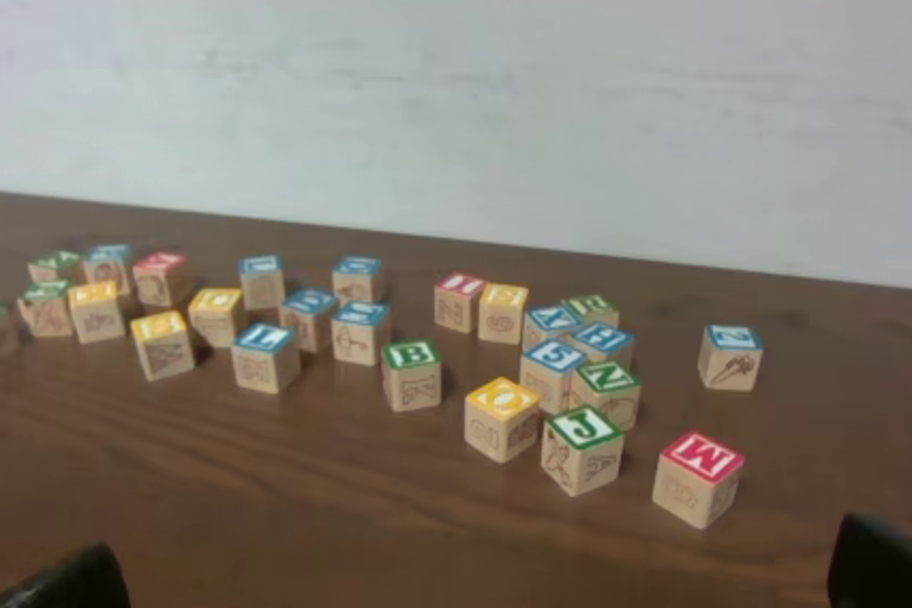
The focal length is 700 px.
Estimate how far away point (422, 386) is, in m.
0.41
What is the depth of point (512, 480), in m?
0.37
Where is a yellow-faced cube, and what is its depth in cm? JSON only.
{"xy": [502, 416], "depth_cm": 36.4}
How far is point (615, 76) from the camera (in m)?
0.55
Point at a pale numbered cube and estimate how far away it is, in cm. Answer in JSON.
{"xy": [731, 350], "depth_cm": 42.5}
